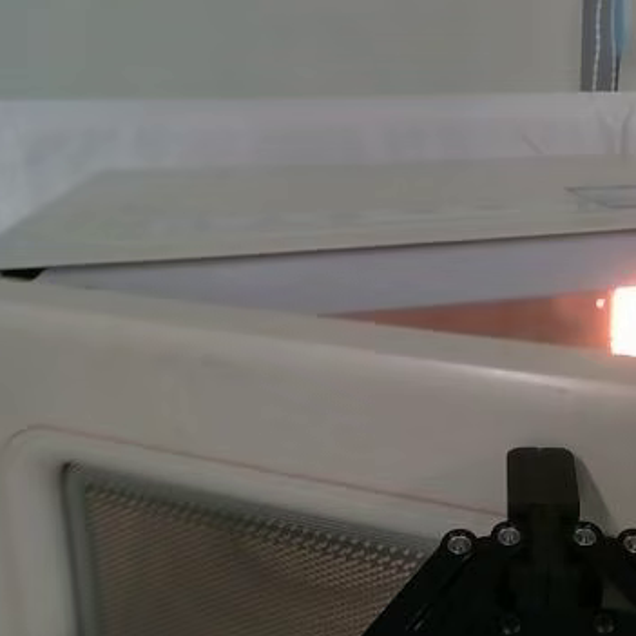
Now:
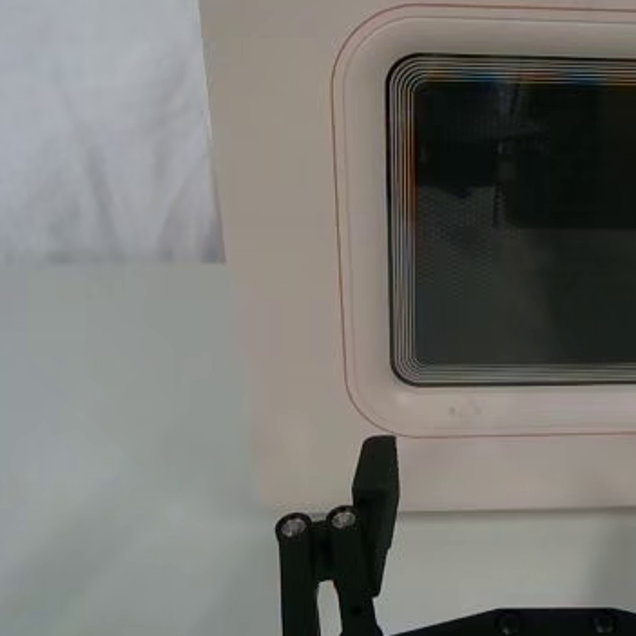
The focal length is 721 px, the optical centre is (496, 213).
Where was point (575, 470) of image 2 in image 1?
out of view
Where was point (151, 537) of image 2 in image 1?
out of view
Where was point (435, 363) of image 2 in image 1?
out of view
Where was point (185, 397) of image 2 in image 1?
out of view
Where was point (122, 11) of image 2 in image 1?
out of view
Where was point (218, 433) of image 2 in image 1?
out of view
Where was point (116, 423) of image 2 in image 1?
out of view
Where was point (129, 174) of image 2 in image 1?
out of view
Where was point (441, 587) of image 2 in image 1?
out of view
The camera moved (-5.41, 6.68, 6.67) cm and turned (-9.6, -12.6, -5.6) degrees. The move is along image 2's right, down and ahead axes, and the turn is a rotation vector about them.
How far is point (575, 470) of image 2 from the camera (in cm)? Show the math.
In image 1: out of view, so can't triangulate
Depth ≈ 28.6 cm
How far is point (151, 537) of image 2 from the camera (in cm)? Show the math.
In image 1: out of view, so can't triangulate
Depth ≈ 29.6 cm
